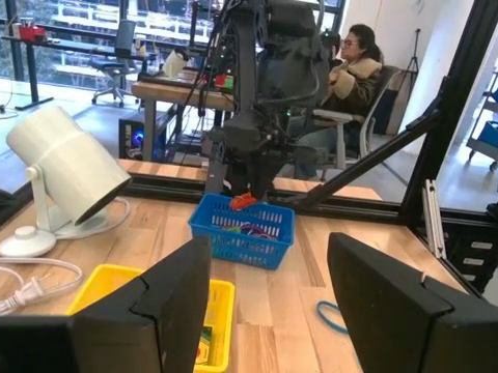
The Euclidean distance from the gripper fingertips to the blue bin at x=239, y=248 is 39 centimetres.
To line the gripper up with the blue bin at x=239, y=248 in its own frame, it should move 2 centimetres left and 19 centimetres down.
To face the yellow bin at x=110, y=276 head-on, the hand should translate 16 centimetres left and 16 centimetres down.
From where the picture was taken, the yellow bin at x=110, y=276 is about 37 centimetres away.
